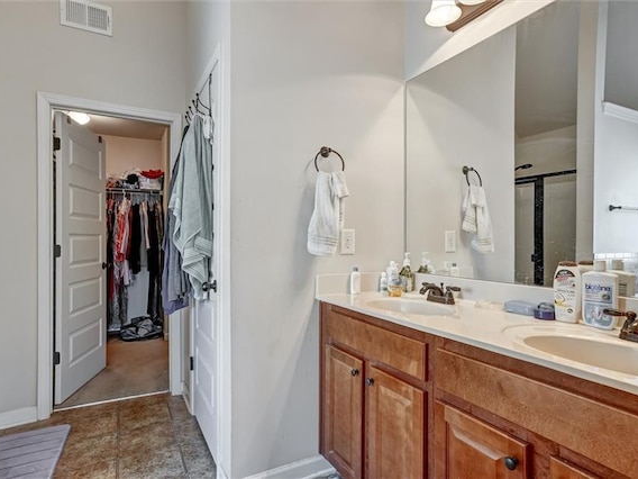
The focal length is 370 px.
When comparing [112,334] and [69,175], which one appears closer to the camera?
[69,175]

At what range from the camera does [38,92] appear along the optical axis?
240 centimetres

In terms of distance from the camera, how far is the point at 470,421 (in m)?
1.08

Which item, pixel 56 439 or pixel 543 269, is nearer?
pixel 543 269

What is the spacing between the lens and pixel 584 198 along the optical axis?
141cm

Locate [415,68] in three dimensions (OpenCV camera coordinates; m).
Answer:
(0.54, -0.96, 2.08)

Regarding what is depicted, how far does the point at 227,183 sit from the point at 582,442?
1495 millimetres

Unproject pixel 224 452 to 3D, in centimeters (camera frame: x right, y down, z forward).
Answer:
(-45, 100, 173)

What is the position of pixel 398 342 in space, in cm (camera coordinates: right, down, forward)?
(29, 38, 136)

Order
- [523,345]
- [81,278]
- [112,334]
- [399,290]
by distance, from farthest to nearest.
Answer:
[112,334] → [81,278] → [399,290] → [523,345]

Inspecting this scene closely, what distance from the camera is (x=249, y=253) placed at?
1.69 m

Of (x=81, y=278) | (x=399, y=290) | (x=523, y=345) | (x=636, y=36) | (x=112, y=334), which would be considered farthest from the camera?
(x=112, y=334)

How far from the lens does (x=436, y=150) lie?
6.65ft

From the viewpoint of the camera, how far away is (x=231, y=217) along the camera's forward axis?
1662 millimetres

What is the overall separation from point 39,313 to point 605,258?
310 cm

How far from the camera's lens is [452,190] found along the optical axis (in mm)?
1951

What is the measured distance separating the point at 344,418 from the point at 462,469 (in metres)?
0.65

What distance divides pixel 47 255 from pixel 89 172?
0.88 m

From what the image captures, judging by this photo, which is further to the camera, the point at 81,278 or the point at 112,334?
the point at 112,334

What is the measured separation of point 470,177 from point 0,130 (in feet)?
9.33

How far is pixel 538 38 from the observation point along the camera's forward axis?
1.57m

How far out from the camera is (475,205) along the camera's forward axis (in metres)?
1.84

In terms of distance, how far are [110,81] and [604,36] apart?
9.38 ft
